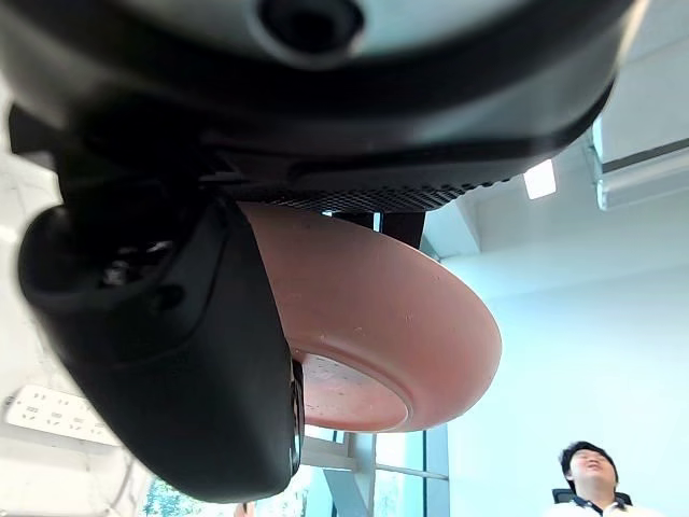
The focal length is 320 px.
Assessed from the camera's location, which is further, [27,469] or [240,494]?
[27,469]

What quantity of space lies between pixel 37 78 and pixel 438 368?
0.111m

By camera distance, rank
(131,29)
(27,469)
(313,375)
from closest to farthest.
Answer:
(131,29), (313,375), (27,469)

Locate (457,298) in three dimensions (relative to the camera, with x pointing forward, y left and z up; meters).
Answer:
(0.103, -0.036, -0.009)

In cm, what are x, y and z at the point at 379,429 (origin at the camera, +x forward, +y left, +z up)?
(16.0, -1.8, -7.8)

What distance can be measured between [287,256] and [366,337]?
0.032 meters

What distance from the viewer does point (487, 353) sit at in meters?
0.112

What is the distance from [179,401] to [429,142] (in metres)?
0.062

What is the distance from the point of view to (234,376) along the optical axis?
6.2 centimetres

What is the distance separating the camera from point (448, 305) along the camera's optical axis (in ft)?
0.336

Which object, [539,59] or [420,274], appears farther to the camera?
[420,274]

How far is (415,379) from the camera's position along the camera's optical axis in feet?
0.332

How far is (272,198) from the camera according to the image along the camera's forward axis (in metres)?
0.075

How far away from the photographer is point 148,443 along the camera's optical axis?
0.060m

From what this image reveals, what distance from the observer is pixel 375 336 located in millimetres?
95

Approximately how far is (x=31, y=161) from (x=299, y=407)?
0.276 ft

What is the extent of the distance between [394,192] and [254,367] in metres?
0.048

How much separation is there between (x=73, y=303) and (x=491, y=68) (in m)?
0.068

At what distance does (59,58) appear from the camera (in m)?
0.043

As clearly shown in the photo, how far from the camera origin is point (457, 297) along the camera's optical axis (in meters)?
0.103

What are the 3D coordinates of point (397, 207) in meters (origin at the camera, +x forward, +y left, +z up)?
(0.082, -0.014, 0.016)

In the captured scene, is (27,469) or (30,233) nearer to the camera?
(30,233)

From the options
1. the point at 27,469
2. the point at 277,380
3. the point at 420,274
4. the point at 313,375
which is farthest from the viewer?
the point at 27,469
